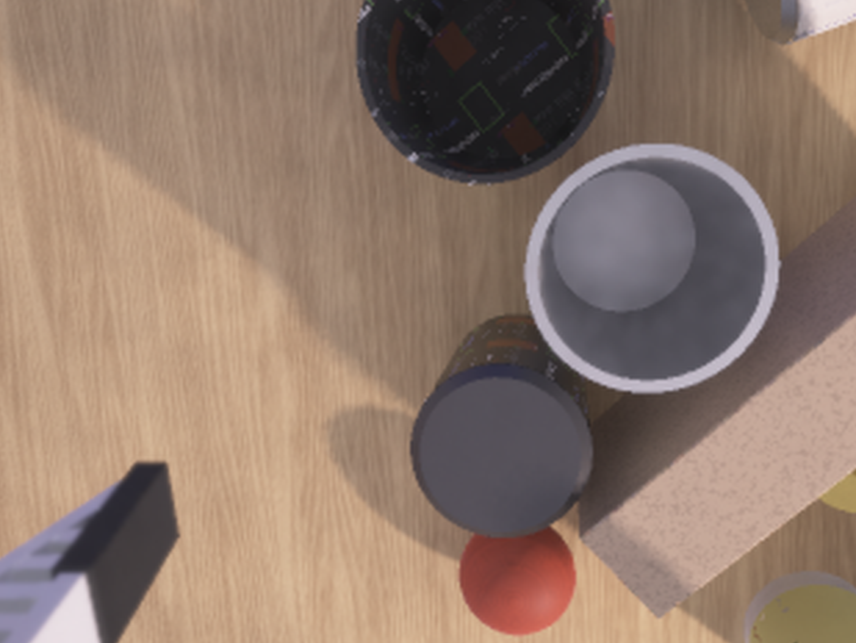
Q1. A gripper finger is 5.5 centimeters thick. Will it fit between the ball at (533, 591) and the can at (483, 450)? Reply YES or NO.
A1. NO

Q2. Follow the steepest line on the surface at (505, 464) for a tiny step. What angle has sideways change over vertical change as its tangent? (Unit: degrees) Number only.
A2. 90

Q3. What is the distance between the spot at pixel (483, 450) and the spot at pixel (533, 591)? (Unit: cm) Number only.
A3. 11.2

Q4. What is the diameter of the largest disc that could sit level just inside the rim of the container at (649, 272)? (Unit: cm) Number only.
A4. 7.2

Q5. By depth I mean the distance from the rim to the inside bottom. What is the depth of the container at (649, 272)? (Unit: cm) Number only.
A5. 12.9

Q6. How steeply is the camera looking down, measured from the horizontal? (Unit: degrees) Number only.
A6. 77

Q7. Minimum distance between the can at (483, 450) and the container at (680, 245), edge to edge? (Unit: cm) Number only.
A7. 1.0

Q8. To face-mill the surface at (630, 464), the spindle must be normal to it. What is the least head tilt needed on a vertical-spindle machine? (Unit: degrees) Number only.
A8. 90

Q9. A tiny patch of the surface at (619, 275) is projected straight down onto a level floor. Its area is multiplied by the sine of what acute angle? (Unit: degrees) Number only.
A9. 90

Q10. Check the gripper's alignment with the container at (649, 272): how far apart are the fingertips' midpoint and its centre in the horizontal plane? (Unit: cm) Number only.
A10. 3.3

